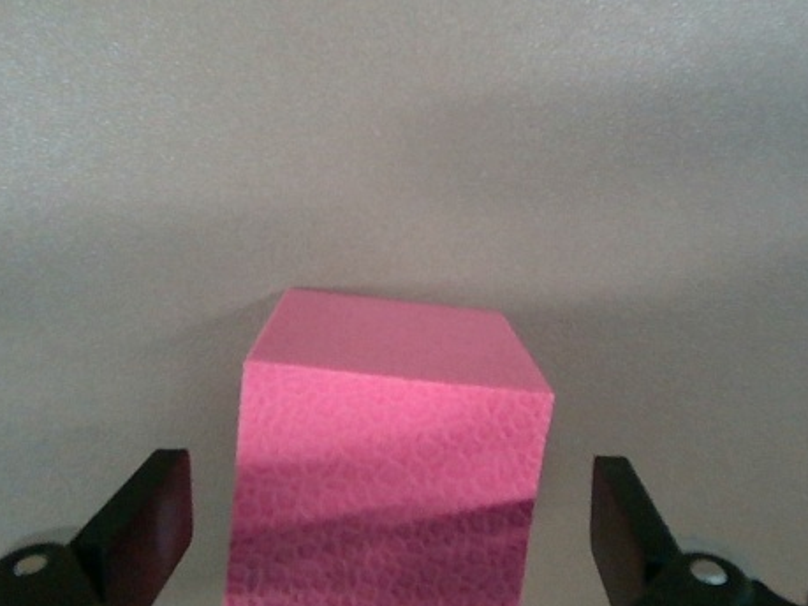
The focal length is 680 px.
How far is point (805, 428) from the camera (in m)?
0.198
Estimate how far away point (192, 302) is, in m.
0.181
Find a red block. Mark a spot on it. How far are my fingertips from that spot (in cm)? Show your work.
Where the fingertips would meet: pixel (392, 489), depth ≈ 16.4 cm
Red block: pixel (389, 488), depth ≈ 12.9 cm
Forward = object depth - fingertip depth = 12.9 - 16.4 = -3.5 cm
Right of the fingertips ≈ 0.2 cm
Down from the fingertips ≈ -1.3 cm
Straight-line distance = √(forward² + right² + down²) = √((-3.5)² + 0.2² + (-1.3)²) = 3.7 cm
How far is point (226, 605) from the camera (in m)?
0.130
